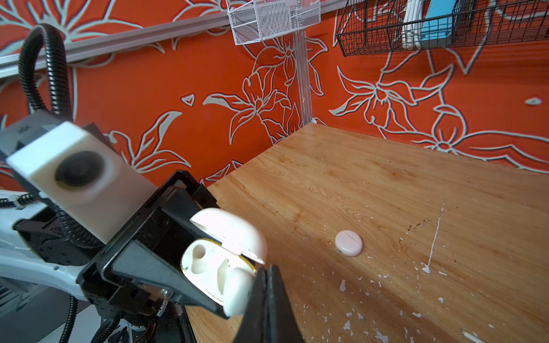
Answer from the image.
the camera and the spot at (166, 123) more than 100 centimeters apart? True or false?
False
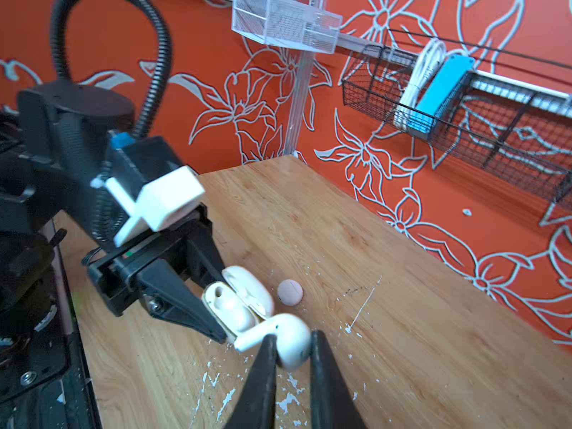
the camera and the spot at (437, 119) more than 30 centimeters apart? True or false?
True
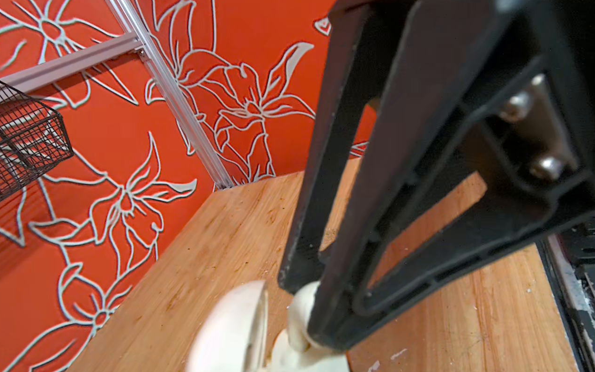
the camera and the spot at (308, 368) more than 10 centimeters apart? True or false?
False
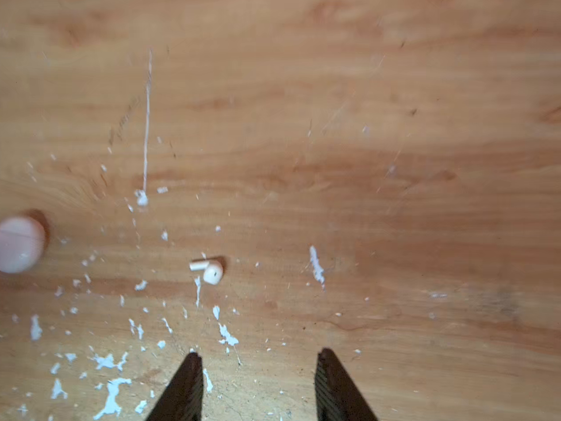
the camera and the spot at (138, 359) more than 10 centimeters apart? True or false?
True
